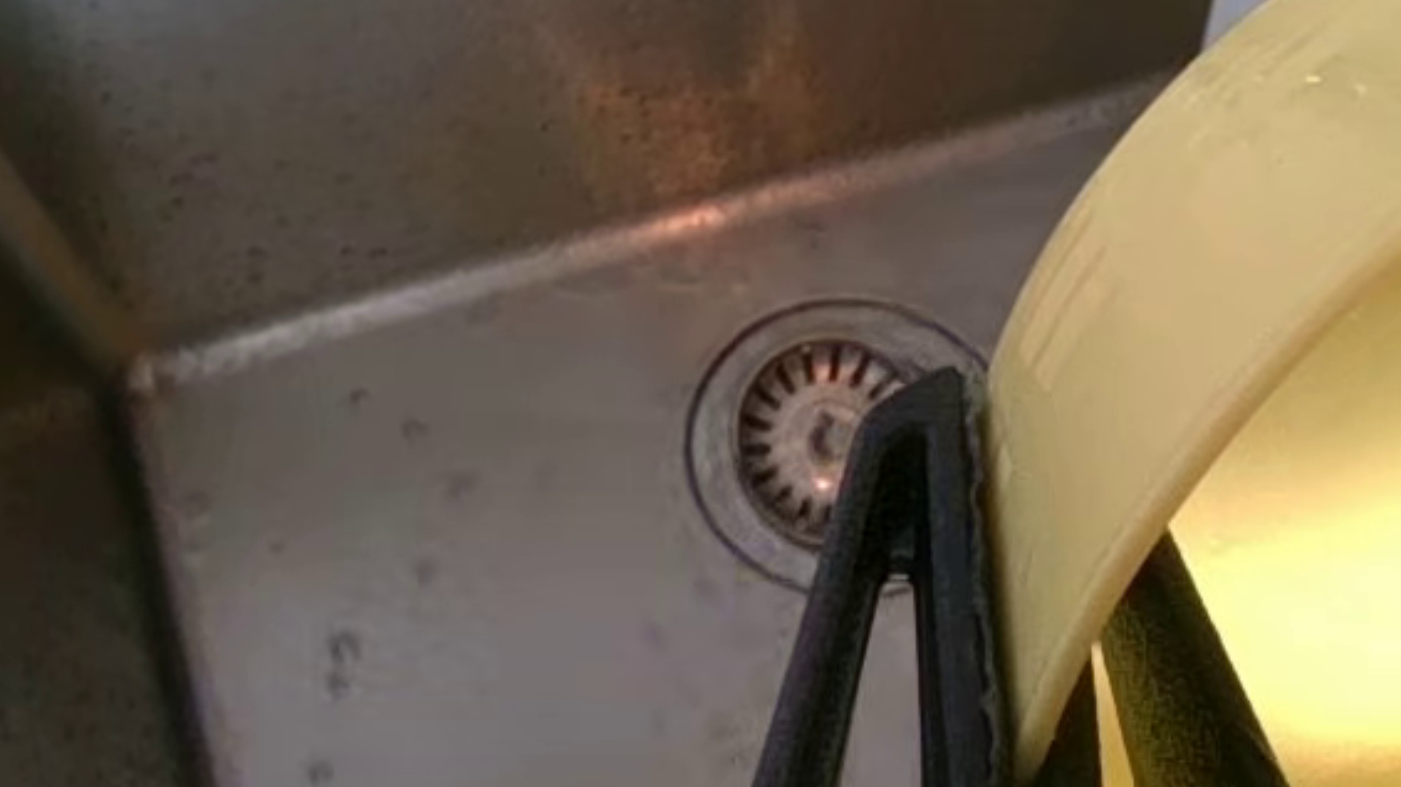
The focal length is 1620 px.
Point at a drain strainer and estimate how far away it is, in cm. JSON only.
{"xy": [798, 379], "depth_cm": 57.3}
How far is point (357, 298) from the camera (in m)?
0.56
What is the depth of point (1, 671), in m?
0.38
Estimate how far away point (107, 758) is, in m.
0.42
